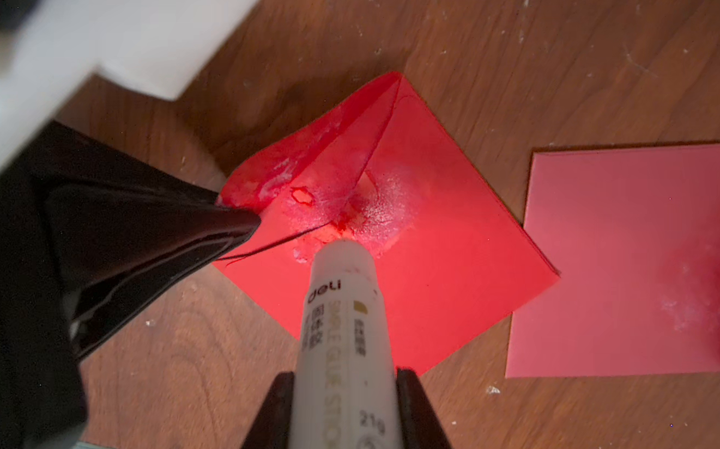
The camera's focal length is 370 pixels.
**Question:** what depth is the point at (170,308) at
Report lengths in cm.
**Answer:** roughly 21.4 cm

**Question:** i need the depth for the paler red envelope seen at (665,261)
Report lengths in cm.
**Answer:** roughly 17.9 cm

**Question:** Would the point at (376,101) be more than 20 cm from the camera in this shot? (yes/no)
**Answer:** no

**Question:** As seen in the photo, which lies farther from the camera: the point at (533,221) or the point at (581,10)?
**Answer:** the point at (533,221)

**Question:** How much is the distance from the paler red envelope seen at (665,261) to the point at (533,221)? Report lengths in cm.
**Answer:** roughly 6.4 cm

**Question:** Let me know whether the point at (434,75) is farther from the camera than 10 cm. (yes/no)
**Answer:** yes

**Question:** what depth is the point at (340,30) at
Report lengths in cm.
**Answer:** roughly 15.3 cm

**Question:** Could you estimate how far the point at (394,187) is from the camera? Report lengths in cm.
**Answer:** roughly 17.5 cm

